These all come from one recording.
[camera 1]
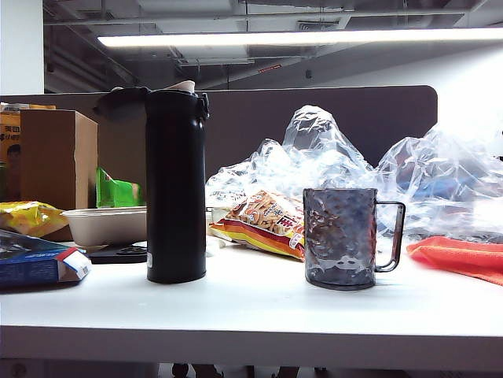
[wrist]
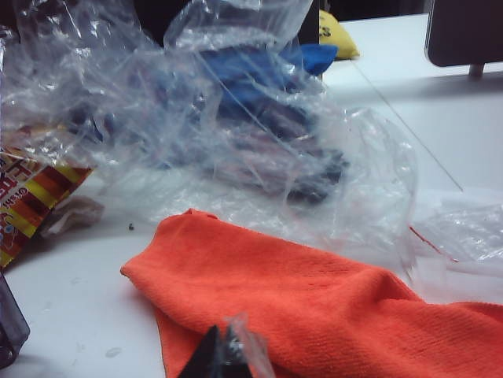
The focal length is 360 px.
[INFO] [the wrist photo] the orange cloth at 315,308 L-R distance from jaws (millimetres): 45 right
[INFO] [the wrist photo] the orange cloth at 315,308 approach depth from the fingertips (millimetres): 96
